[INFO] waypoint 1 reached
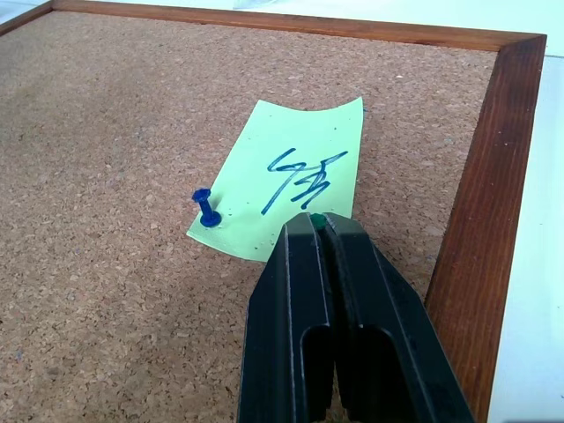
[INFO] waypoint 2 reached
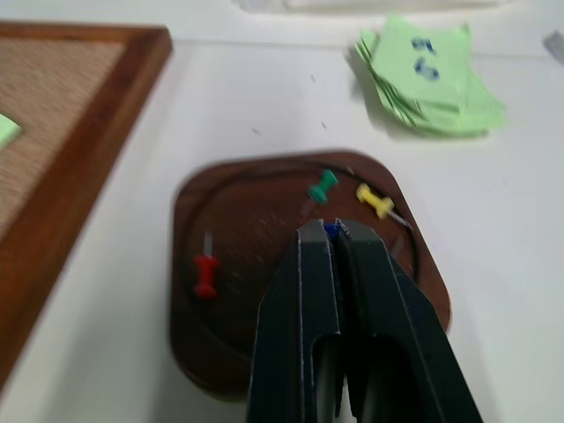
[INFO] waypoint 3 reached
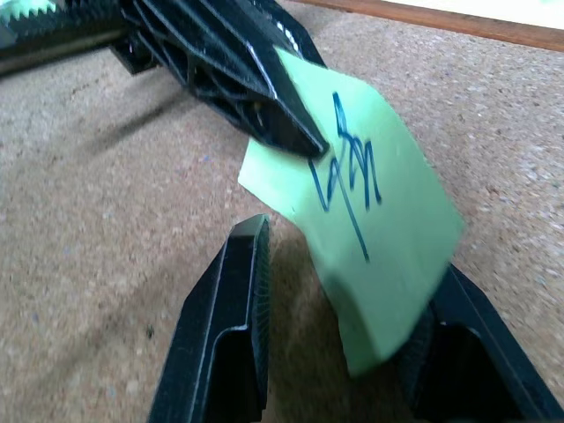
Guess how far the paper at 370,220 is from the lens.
Around 7.8 cm
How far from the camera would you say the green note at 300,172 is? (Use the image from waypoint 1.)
Around 13.3 cm
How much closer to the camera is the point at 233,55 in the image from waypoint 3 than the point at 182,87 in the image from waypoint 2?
9.9 cm
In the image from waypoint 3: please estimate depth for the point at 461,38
Around 18.1 cm
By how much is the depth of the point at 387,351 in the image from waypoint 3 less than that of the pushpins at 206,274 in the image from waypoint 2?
4.5 cm
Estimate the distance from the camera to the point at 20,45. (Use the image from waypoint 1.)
Around 26.3 cm
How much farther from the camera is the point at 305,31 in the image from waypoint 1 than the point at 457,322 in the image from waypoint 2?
9.7 cm
